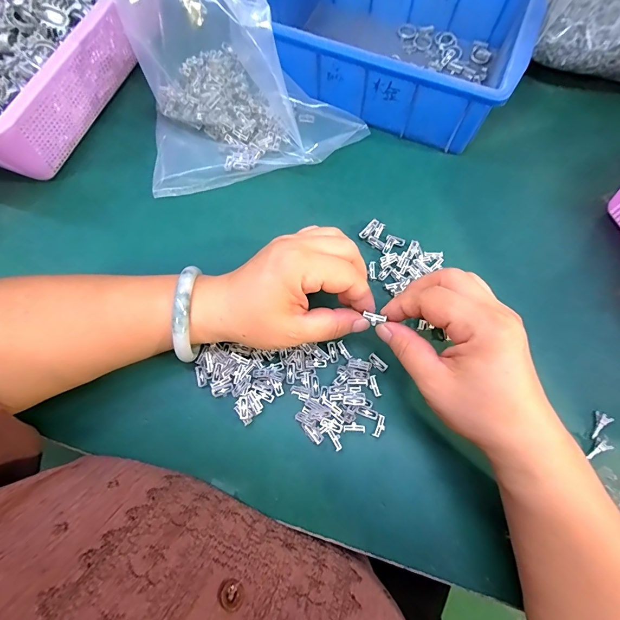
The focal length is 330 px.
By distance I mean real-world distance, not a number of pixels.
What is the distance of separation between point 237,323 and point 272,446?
0.102 meters

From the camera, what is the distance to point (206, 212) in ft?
1.025

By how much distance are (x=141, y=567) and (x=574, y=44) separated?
54.4 cm

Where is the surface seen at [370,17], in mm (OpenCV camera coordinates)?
(72, -348, 395)

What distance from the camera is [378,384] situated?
0.858 ft

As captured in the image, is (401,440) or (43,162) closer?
(401,440)

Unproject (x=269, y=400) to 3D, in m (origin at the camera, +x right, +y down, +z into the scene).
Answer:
(-0.031, 0.069, 0.254)

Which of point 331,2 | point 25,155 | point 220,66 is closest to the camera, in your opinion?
point 25,155

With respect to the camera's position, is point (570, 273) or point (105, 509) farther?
point (570, 273)

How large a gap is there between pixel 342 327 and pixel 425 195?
0.183m

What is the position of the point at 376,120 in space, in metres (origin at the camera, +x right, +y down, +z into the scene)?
(0.068, -0.192, 0.336)

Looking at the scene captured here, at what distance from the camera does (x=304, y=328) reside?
21.4 centimetres

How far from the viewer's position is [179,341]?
0.216m

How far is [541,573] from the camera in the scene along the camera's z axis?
18.3 cm

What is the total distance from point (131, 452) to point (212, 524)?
0.298ft

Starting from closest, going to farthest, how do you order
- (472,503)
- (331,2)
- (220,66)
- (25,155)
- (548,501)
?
1. (548,501)
2. (472,503)
3. (25,155)
4. (220,66)
5. (331,2)

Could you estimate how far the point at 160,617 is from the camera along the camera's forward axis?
15.6cm

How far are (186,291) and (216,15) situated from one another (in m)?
0.301

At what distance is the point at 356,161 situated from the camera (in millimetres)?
333

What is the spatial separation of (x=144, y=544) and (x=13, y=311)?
0.161 m

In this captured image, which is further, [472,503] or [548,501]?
[472,503]

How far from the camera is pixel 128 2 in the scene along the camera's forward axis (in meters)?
0.289

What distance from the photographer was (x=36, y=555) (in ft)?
0.514
